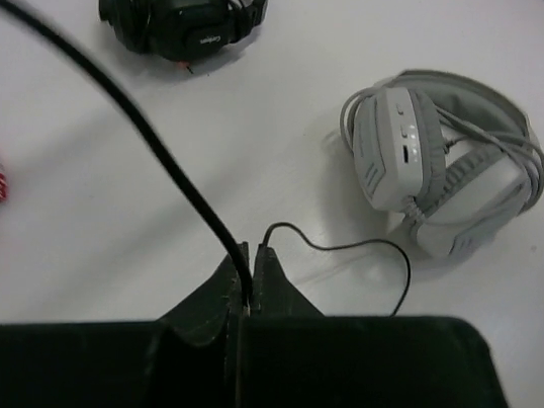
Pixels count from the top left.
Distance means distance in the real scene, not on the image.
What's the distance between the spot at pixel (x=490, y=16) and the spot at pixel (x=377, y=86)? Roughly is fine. 277 mm
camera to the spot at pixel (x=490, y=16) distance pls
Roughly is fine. 541 mm
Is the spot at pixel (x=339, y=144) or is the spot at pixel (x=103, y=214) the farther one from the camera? the spot at pixel (x=339, y=144)
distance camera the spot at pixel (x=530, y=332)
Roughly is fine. 355 mm
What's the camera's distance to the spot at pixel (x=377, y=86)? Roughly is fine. 401 mm
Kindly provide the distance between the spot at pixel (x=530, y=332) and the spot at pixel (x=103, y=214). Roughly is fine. 401 mm
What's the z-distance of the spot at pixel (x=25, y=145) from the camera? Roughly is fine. 375 mm
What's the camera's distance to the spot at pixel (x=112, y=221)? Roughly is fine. 353 mm
